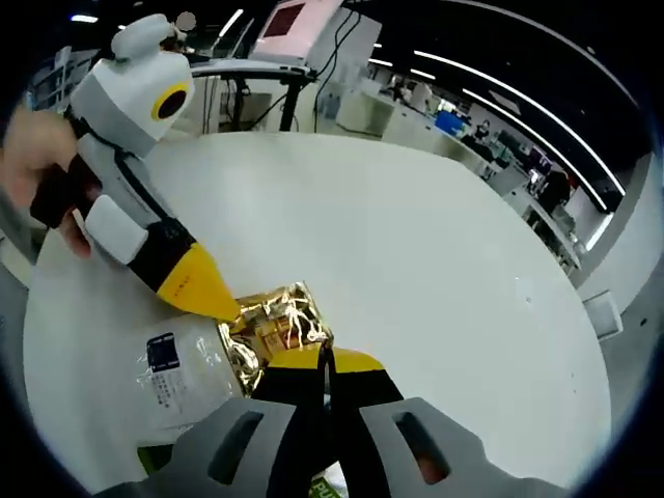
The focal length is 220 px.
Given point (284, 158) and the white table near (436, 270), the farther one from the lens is point (284, 158).
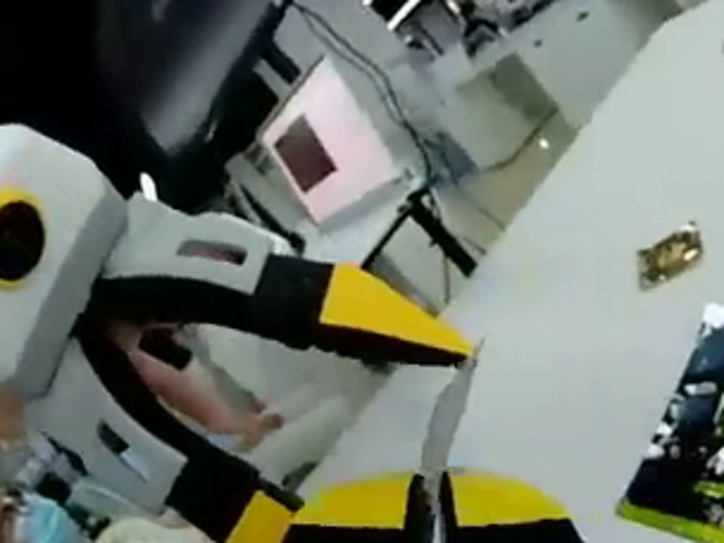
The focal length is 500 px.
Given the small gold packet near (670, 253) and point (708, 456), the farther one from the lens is the small gold packet near (670, 253).
